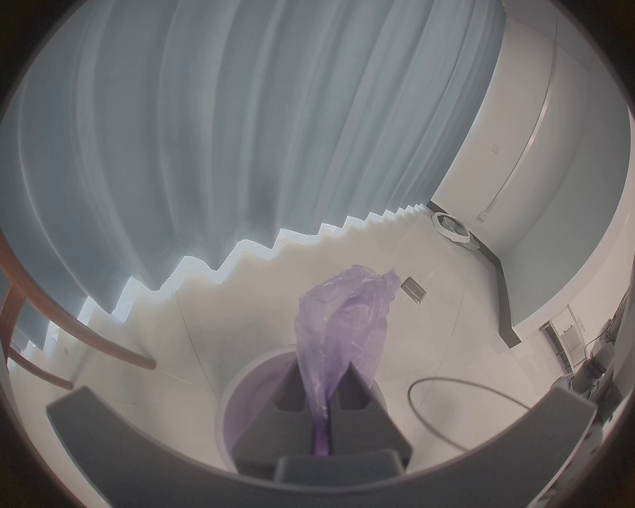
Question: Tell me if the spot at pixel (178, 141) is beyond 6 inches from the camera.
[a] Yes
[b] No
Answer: a

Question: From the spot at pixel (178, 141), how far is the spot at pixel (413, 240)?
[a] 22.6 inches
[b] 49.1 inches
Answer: b

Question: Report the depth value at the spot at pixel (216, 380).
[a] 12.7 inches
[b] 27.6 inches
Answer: a

